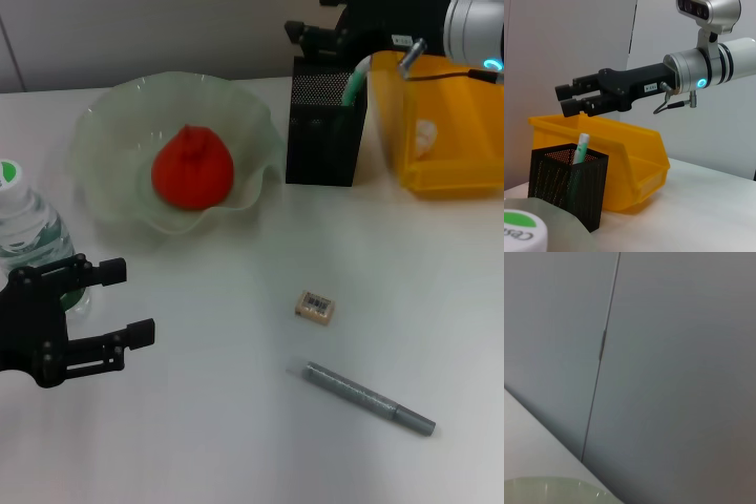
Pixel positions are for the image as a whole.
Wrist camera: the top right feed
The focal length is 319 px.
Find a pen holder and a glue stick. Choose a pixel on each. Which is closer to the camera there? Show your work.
Pen holder: at (567, 184), depth ≈ 39.0 cm
Glue stick: at (582, 148), depth ≈ 43.2 cm
Comparison: 39.0 < 43.2
Closer: pen holder
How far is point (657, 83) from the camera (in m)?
0.438
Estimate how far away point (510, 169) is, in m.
0.579
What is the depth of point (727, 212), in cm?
59.2
